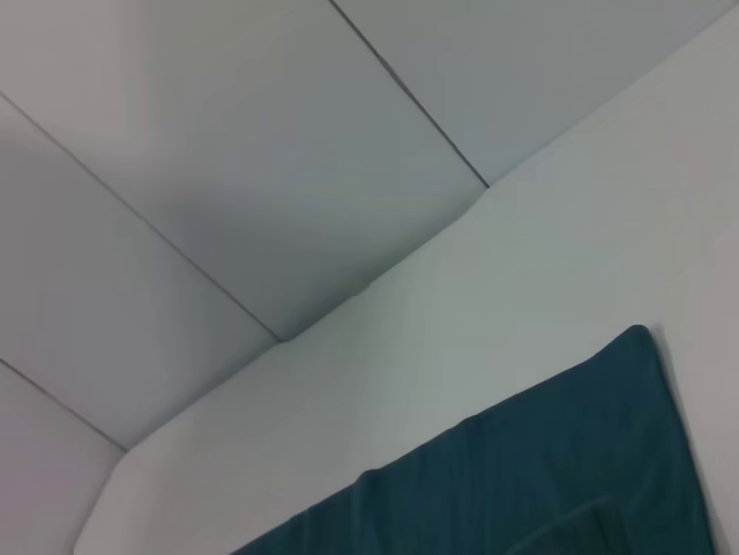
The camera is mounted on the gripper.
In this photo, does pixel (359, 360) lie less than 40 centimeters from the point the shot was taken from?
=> No.
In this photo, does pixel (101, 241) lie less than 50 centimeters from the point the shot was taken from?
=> No.
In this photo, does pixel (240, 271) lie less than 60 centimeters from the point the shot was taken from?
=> No.
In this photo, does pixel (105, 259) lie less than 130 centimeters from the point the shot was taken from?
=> Yes.
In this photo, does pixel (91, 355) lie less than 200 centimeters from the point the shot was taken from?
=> Yes.
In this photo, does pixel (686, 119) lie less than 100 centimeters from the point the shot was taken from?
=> Yes.
